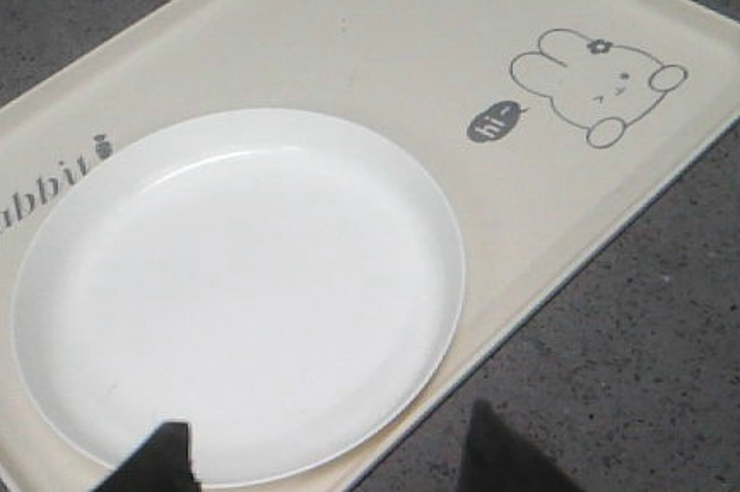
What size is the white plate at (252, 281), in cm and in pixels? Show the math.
Real size ≈ 18.3 cm
Opposite edges: (21, 370), (456, 225)
Size in the image = sqrt((456 - 21)^2 + (370 - 225)^2) = 459 px
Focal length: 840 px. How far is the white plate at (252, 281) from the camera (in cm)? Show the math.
Depth = focal length * real size / size in the image = 840 * 18.3 / 459 = 33.5 cm
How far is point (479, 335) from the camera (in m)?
0.334
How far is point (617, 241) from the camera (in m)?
0.355
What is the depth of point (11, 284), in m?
0.374
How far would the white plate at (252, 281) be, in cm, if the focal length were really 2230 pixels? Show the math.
Depth = focal length * real size / size in the image = 2230 * 18.3 / 459 = 88.9 cm
